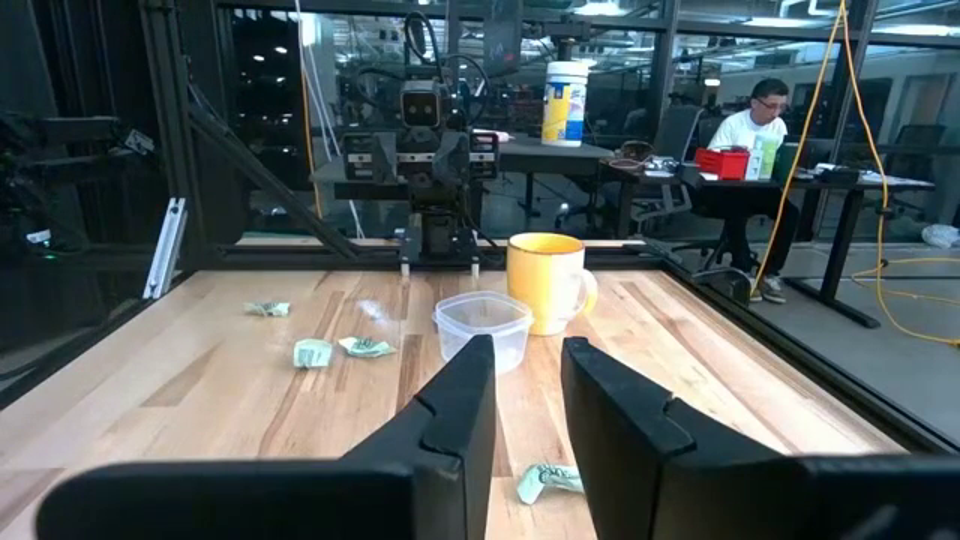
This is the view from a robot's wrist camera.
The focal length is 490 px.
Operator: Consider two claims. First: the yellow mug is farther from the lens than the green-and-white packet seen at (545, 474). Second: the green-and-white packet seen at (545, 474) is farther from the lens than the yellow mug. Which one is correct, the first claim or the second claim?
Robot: The first claim.
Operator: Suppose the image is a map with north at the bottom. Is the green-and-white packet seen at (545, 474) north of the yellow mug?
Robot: Yes.
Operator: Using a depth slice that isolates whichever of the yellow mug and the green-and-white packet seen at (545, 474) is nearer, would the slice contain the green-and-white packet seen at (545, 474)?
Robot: Yes.
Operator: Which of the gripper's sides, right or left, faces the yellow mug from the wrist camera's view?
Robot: Right.
